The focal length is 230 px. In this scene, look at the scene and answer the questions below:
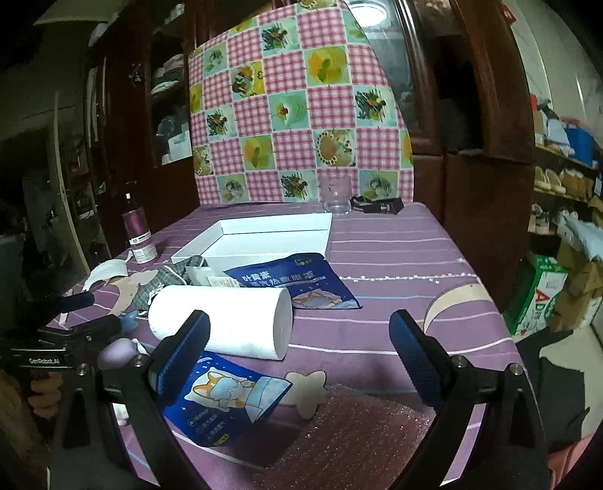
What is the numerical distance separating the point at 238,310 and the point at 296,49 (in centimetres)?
66.3

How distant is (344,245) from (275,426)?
330 millimetres

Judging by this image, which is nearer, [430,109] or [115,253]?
[430,109]

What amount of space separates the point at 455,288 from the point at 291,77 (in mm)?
634

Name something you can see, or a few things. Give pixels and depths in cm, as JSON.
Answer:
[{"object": "pink sponge", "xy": [347, 441], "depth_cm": 10.8}, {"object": "dark strap", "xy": [377, 205], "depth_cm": 56.2}, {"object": "blue eye-mask packet", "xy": [222, 400], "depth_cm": 13.8}, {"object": "roll", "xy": [222, 324], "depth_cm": 18.6}]

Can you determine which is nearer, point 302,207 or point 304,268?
point 304,268

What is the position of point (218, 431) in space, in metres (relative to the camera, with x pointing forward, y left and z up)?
(0.114, 0.054, -0.124)

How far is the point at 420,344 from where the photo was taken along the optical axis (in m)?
0.079

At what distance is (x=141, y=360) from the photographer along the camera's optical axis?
6.3 cm

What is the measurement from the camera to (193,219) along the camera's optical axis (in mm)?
762

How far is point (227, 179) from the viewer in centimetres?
77.7

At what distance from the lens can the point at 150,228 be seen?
3.433 ft

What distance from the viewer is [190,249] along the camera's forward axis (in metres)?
0.416

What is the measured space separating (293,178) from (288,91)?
278 mm

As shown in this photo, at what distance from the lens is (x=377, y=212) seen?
565 mm

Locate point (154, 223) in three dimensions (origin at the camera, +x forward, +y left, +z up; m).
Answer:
(1.024, 0.742, 0.130)

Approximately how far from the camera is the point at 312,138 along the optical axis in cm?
61.0

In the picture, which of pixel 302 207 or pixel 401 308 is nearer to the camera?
pixel 401 308
